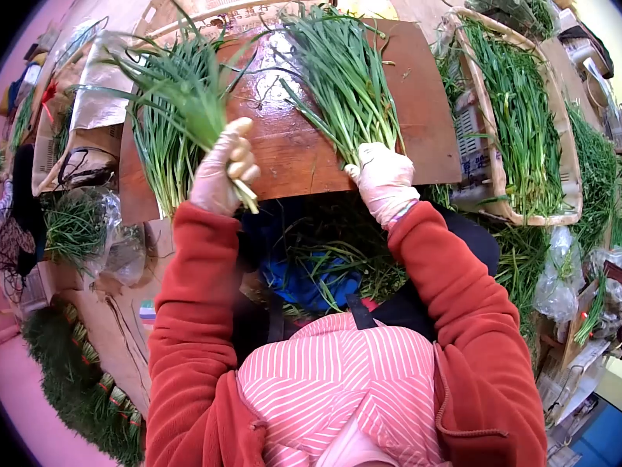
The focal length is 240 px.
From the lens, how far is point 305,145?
408 mm

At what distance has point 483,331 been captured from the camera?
0.203 metres

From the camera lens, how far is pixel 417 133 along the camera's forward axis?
0.393m

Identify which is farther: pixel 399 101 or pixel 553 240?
pixel 553 240

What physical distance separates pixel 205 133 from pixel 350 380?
1.050 feet

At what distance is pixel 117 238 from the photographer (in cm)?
64.8

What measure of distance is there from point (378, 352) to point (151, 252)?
3.040 ft

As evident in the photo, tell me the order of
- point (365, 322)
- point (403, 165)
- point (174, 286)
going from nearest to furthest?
point (174, 286), point (403, 165), point (365, 322)

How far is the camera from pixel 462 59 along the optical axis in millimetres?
410

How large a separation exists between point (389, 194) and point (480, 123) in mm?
391

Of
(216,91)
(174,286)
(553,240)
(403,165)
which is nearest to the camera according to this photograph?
(174,286)

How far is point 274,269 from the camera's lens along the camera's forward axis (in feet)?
2.153

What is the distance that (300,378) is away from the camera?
19.8 cm

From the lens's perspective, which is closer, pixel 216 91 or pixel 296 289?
pixel 216 91

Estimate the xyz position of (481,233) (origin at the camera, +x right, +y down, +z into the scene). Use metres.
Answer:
(0.285, -0.001, 0.326)

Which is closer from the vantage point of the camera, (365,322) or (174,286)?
(174,286)

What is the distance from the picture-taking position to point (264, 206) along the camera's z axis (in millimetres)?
713

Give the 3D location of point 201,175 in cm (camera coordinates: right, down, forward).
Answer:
(-13.0, -6.8, 25.5)

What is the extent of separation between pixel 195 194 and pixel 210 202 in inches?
0.93

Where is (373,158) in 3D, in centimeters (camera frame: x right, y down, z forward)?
(8.2, -10.1, 30.0)

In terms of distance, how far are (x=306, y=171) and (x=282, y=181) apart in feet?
0.149

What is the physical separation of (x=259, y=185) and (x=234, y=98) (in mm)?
193

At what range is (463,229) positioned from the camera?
13.92 inches
